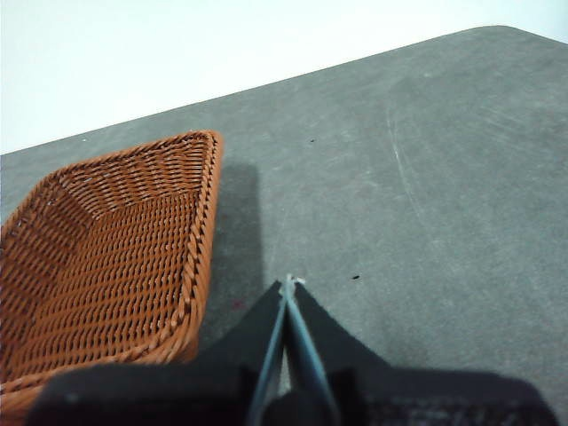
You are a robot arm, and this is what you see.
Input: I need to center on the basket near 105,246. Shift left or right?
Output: left
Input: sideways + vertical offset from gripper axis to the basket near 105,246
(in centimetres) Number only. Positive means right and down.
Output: [-17.1, 9.2]
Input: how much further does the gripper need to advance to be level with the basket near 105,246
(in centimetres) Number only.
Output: 21.9
